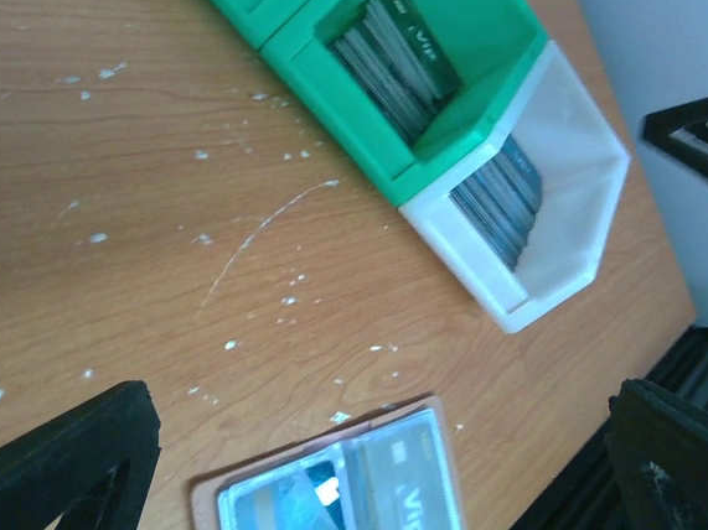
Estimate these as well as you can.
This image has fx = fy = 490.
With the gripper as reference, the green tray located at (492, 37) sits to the right.
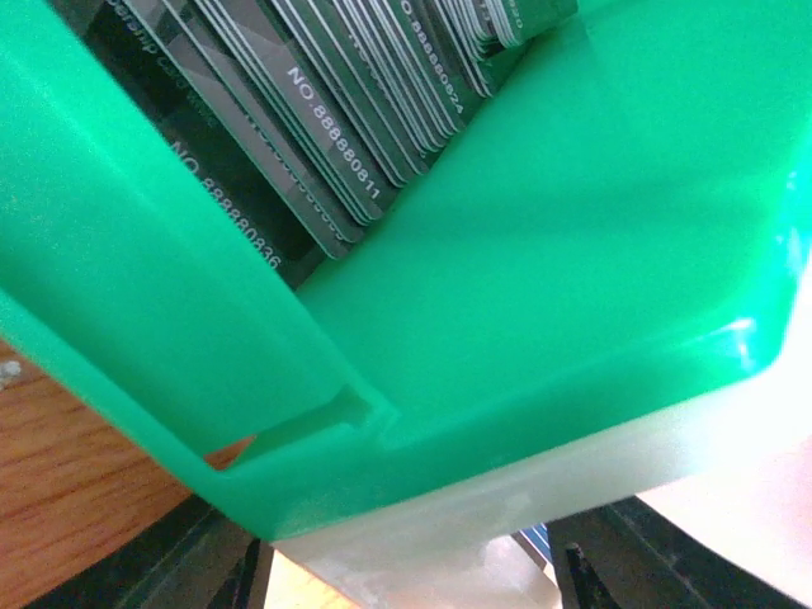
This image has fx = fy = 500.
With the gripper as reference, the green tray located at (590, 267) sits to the right.
